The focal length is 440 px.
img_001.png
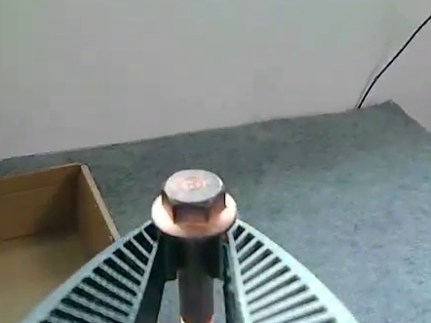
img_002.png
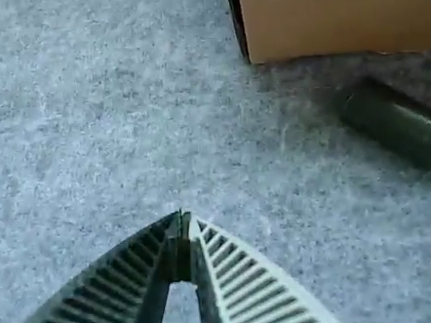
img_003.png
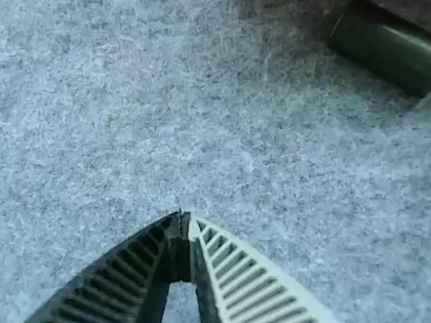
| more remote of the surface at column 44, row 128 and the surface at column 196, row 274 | The surface at column 44, row 128. |
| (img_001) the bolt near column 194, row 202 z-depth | 11.5 cm. |
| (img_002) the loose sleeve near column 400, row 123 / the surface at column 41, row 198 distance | 13.0 cm. |
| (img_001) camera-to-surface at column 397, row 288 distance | 40.3 cm. |
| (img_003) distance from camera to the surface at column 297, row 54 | 14.7 cm. |
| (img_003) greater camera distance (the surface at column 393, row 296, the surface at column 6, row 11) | The surface at column 6, row 11. |
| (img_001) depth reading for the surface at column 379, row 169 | 55.7 cm. |
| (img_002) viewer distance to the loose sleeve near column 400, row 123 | 14.3 cm. |
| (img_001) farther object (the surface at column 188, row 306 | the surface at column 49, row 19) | The surface at column 49, row 19. |
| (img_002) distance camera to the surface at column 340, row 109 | 15.9 cm. |
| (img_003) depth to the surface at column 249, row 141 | 14.2 cm. |
